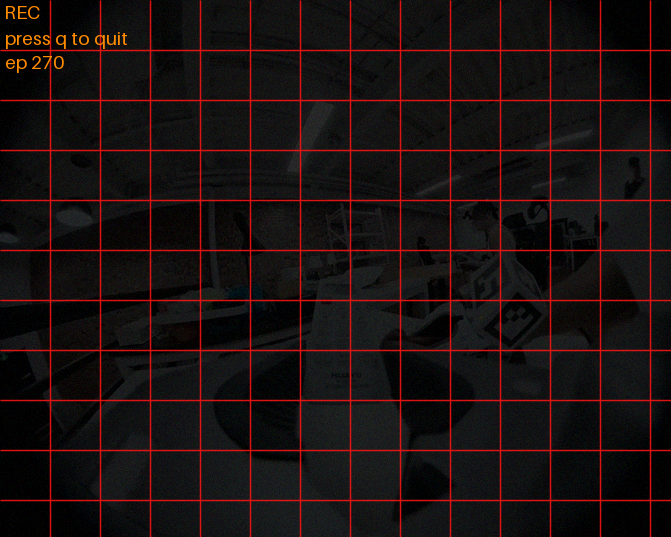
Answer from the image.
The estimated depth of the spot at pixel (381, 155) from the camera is 2.77 m.
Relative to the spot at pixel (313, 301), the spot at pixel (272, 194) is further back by 2.00 m.
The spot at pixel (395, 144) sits 2.43 m from the camera.
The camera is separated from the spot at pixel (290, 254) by 2.85 m.
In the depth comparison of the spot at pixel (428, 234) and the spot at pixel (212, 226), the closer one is the spot at pixel (212, 226).
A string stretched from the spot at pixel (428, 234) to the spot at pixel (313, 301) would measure 5.40 m.
